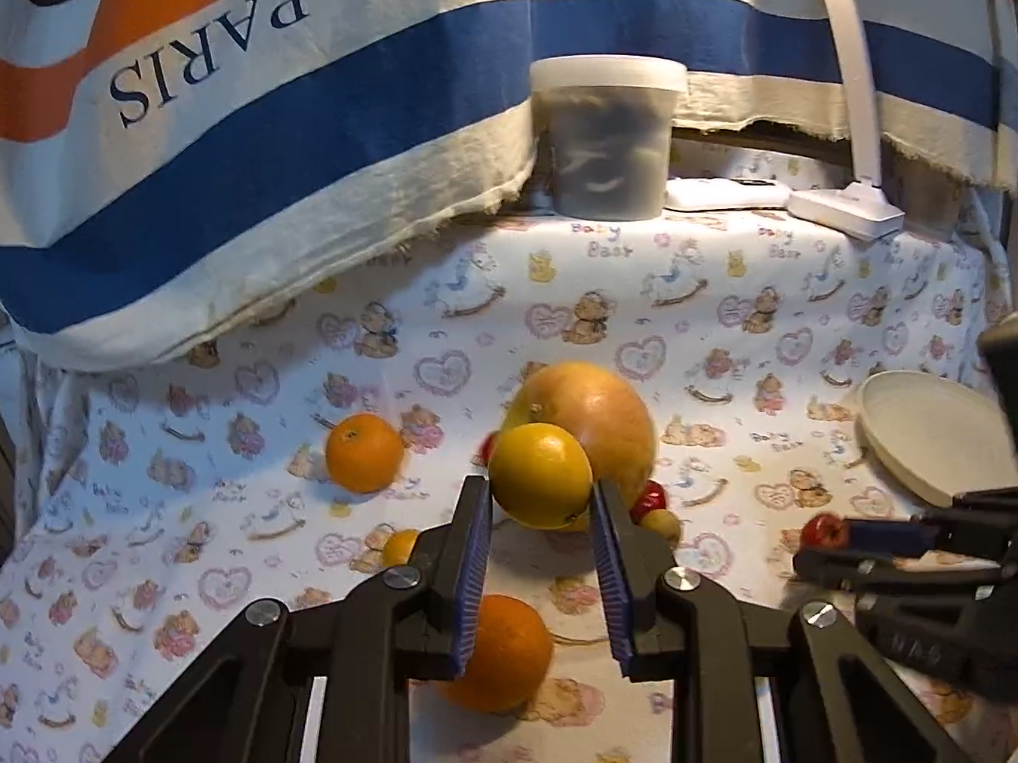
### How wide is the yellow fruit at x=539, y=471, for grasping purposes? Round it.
1 in

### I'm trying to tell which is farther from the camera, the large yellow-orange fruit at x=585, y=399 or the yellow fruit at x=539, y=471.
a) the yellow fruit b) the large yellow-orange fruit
b

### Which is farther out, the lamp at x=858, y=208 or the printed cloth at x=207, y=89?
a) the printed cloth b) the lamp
b

